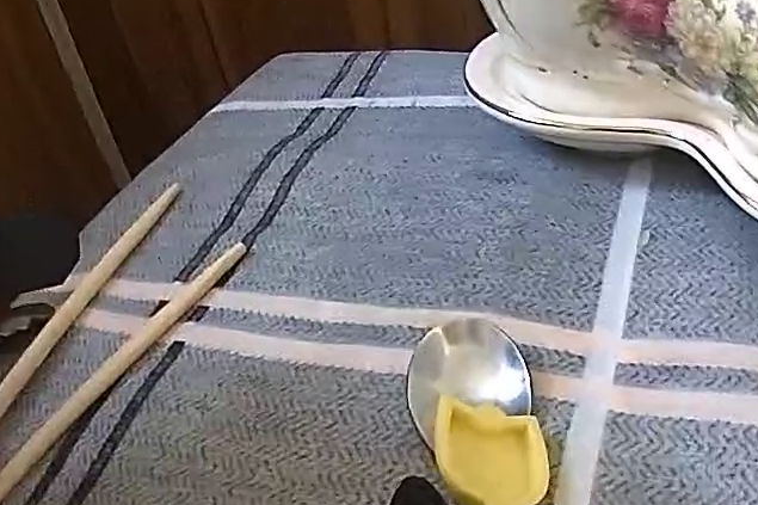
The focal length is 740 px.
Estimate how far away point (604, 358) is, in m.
0.171
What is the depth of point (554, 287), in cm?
18.9
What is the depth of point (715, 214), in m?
0.198
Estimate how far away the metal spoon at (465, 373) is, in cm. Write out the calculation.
Real span ≈ 2.7 cm
Opposite edges: (407, 394), (521, 355)
Apparent span = √((521 − 407)² + (394 − 355)²) = 120 px
Distance = focal length × real span / apparent span = 740 × 2.7 / 120 = 16.7 cm
